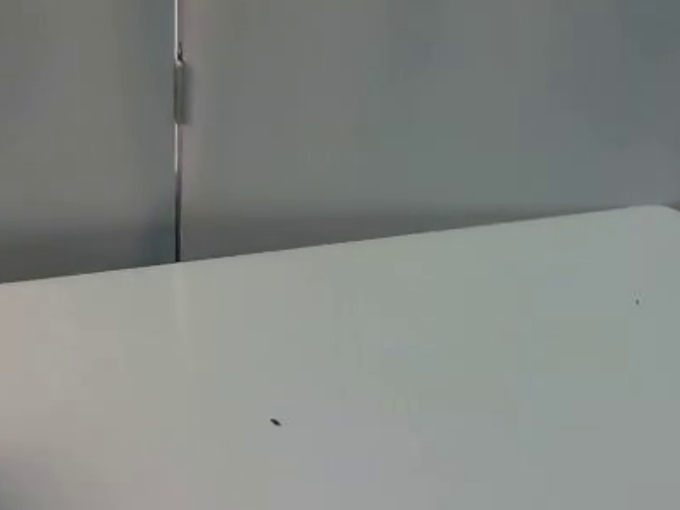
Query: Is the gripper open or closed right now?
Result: I can't tell, because no gripper fingers are clearly visible in the photo.
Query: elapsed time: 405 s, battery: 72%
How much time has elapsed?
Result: 405 s
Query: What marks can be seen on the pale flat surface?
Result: It is mostly plain, with a couple of small dark specks on it.
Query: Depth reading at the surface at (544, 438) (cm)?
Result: The camera is 58.9 cm from the surface at (544, 438).
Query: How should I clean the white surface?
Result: Wipe it gently with a soft cloth.
